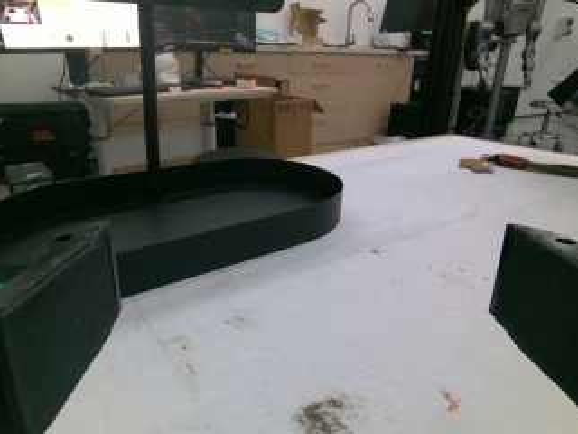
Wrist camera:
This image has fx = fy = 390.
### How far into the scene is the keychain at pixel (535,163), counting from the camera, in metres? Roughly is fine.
0.53 metres

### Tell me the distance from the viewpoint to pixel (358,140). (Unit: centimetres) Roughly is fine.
357 centimetres

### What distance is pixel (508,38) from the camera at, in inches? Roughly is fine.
133 inches

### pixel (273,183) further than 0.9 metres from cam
nope

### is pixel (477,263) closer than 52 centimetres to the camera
yep

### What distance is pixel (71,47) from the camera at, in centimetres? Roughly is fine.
144 centimetres

